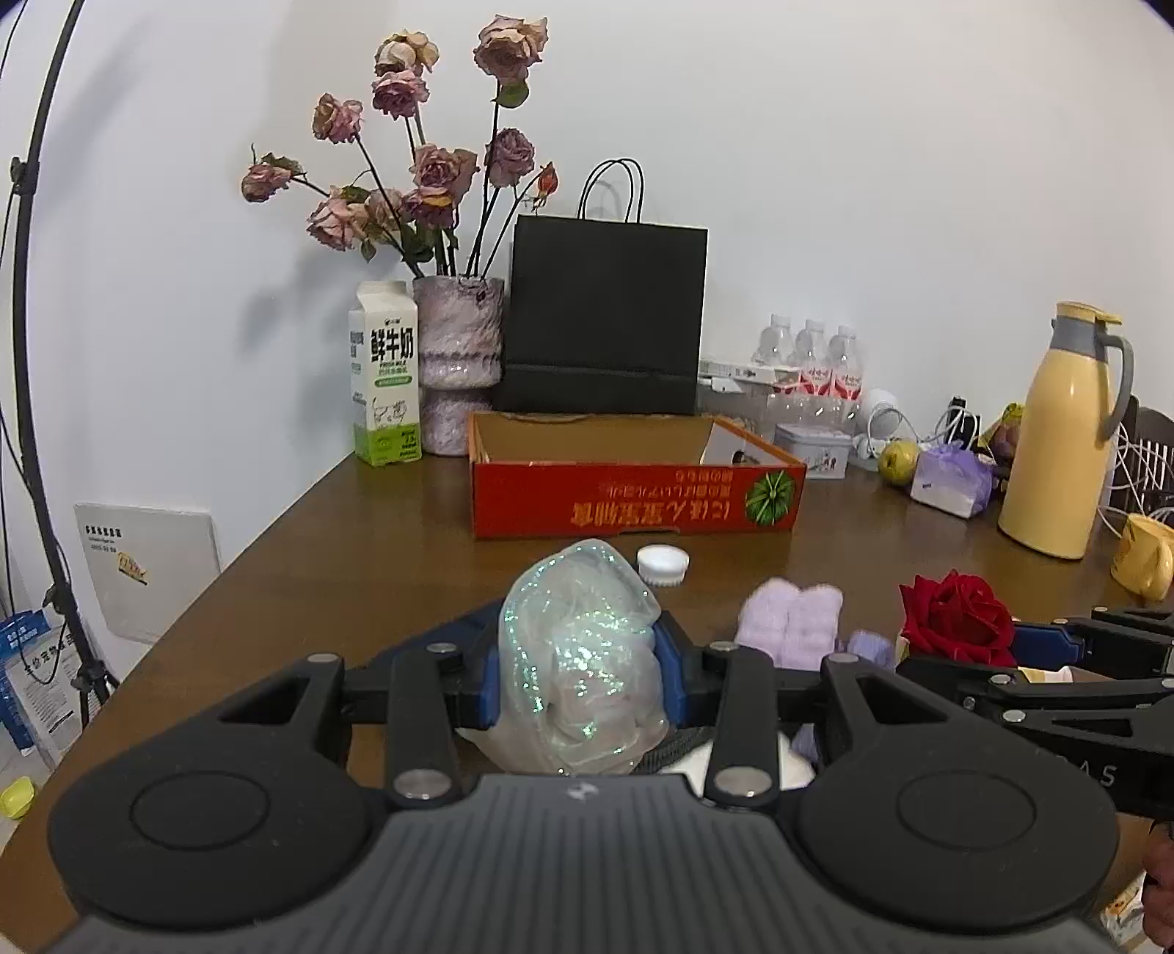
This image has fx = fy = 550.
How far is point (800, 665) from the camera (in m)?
0.262
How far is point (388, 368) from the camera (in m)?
0.638
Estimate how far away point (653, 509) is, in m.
0.498
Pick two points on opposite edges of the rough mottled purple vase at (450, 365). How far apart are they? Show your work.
Physical size ≈ 10.7 cm
Opposite edges: (419, 365), (500, 365)
Size in pixels = 500 - 419 = 81 px
